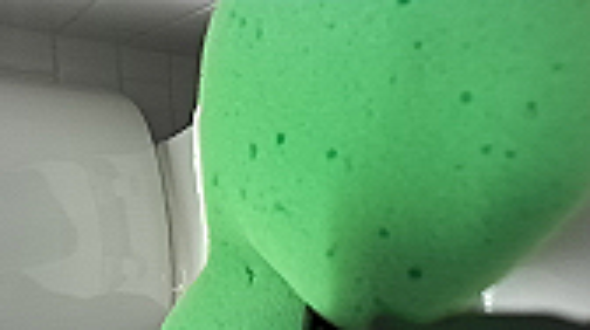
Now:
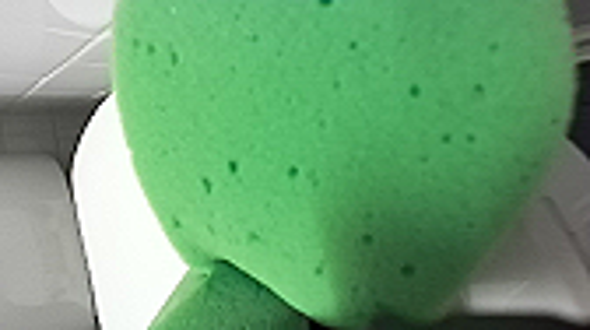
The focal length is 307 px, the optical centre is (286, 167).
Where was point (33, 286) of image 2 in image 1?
[91, 271]
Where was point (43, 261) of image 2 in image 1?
[107, 238]
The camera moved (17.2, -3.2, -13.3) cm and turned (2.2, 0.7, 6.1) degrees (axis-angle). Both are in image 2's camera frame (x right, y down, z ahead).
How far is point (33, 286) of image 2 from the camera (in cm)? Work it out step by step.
In image 1: (91, 271)
Lens distortion: small
With the camera's turn undone = (91, 271) rotated by (-2.2, -0.7, -6.1) degrees = (96, 306)
Shift in x = 96 - 33 = 63 px
Pixels from centre = 96 - 286 = -190 px
Depth = (focal length · move right - pixels from centre · move ahead) / shift = (307 · 17.2 - (-190) · (-13.3)) / 63 = (5280.4 - 2527) / 63 = 2753.4 / 63 = 43.7 cm
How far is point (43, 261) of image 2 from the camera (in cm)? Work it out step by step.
In image 1: (107, 238)
Lens distortion: small
With the camera's turn undone = (107, 238) rotated by (-2.2, -0.7, -6.1) degrees = (109, 270)
Shift in x = 109 - 43 = 66 px
Pixels from centre = 109 - 286 = -177 px
Depth = (focal length · move right - pixels from centre · move ahead) / shift = (307 · 17.2 - (-177) · (-13.3)) / 66 = (5280.4 - 2354.1) / 66 = 2926.3 / 66 = 44.3 cm
